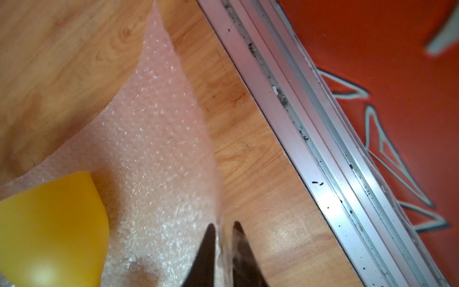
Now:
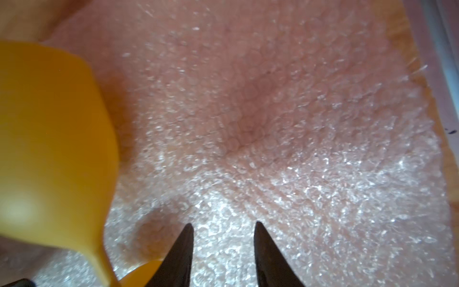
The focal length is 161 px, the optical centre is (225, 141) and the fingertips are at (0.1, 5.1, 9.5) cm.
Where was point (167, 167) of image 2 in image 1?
[137, 232]
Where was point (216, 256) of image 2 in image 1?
out of view
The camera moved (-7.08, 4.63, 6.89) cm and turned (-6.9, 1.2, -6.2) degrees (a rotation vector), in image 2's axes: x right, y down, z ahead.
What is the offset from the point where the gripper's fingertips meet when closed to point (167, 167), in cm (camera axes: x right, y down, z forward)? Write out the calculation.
In image 1: (137, 232)
Lens distortion: small
Without the rotation = (137, 232) rotated by (6.9, -1.2, 6.2) degrees = (130, 199)
Disparity in x = 130 - 167 = -37 px
Pixels from centre = 130 - 225 = -95 px
Depth = (focal length * move right - pixels from centre * move ahead) / disparity = (161 * (-7.08) - (-95) * 6.89) / (-37) = (-1139.88 - (-654.55)) / (-37) = -485.33 / (-37) = 13.1 cm
Right of the camera = (x - centre x) * depth / focal length = (167 - 225) * 13.1 / 161 = -4.7 cm
Down from the camera = (y - centre y) * depth / focal length = (167 - 141) * 13.1 / 161 = 2.1 cm
Offset = (right, down, depth) - fingertips = (-4.7, 2.1, 13.1) - (0.1, 5.1, 9.5) = (-4.8, -3.0, 3.6) cm
Would the fingertips close on that exact spot? no
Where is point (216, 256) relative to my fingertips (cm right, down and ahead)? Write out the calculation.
In image 1: out of view, so can't triangulate
Depth ≈ 14.5 cm
Right of the camera ≈ -0.8 cm
Down from the camera ≈ 9.7 cm
Offset = (right, down, depth) - fingertips = (-0.8, 9.7, 14.5) - (0.1, 5.1, 9.5) = (-0.9, 4.6, 5.0) cm
Would the fingertips close on that exact spot? no
